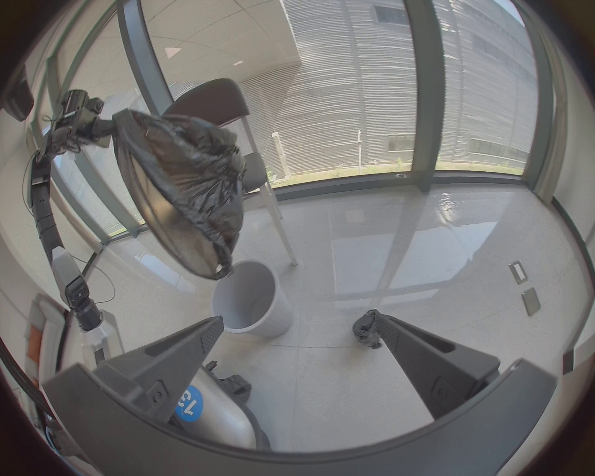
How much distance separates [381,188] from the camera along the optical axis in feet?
3.17

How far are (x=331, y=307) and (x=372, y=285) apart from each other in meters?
0.18

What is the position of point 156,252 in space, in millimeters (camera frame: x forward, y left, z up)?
(1133, 1241, -128)

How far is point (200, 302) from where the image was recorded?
2.332 feet

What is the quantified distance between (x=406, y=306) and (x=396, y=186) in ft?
2.58

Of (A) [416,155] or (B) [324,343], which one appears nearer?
(B) [324,343]

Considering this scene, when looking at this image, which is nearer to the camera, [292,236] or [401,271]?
[401,271]

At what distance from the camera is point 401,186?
36.56 inches

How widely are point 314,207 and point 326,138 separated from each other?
0.43 metres

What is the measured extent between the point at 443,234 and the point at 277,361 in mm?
933

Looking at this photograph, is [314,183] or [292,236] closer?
[292,236]

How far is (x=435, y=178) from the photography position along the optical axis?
82.8 cm

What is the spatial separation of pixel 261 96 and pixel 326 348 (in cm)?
120.6

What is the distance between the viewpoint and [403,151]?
83.3 cm

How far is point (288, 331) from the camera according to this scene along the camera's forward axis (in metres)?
0.55

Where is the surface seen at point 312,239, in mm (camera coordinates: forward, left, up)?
(821, -82, -7)

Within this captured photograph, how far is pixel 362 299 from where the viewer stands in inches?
22.08

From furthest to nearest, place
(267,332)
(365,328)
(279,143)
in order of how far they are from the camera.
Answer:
(279,143) → (267,332) → (365,328)

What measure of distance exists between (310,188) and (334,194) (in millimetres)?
170

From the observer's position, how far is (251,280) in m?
0.55

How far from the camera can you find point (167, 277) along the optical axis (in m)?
0.89

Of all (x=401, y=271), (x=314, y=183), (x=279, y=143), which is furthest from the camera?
(x=314, y=183)

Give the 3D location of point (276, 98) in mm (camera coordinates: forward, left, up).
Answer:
(694, 110, 757)
